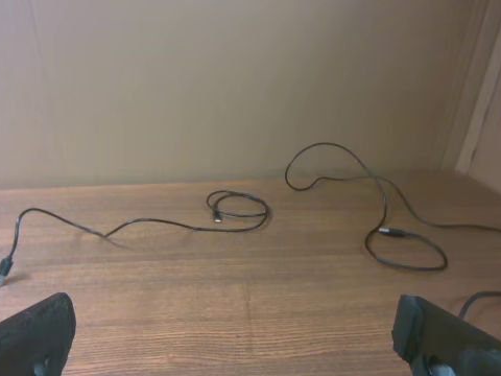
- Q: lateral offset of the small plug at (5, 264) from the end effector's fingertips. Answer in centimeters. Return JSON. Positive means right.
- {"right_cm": -26.8}
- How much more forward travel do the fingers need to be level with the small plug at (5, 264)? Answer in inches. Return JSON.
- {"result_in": 9.3}
